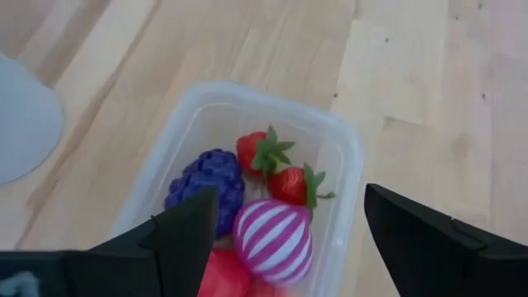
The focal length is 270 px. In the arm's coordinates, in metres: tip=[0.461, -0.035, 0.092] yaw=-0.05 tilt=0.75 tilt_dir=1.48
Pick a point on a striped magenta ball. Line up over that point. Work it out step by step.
Striped magenta ball: pixel (272, 234)
Spot straight below the gripper: (279, 214)
Offset right in the picture ≈ -0.004 m
Offset up in the picture ≈ -0.011 m
Picture right, in the arm's axes = (cos(yaw), sin(yaw)) = (cos(-0.05), sin(-0.05)) = (0.999, -0.050)
Picture up, in the arm's axes = (-sin(yaw), cos(yaw)) = (0.050, 0.999)
Move = offset right * picture right + offset up * picture up = -0.004 * (0.999, -0.050) + (-0.011) * (0.050, 0.999) = (-0.005, -0.011) m
Target = tip + move = (0.461, -0.035) + (-0.005, -0.011) = (0.456, -0.046) m
Length of the move = sqrt((-0.005)^2 + (-0.011)^2) = 0.012 m
Lined up to begin with (within 0.02 m)? 0.012 < 0.02, so yes
